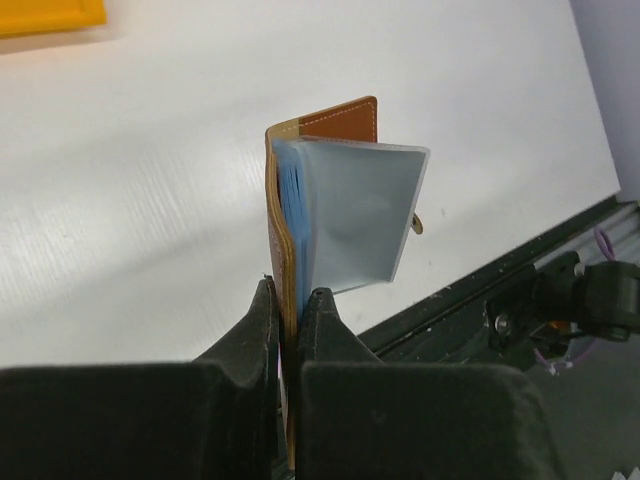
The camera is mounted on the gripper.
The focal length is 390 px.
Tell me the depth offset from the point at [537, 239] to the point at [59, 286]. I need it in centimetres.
-25.1 cm
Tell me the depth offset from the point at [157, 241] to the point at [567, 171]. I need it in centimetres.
25.4 cm
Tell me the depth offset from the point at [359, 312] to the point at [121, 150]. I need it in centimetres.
-9.3 cm
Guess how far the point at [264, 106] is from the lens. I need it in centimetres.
39.9 cm
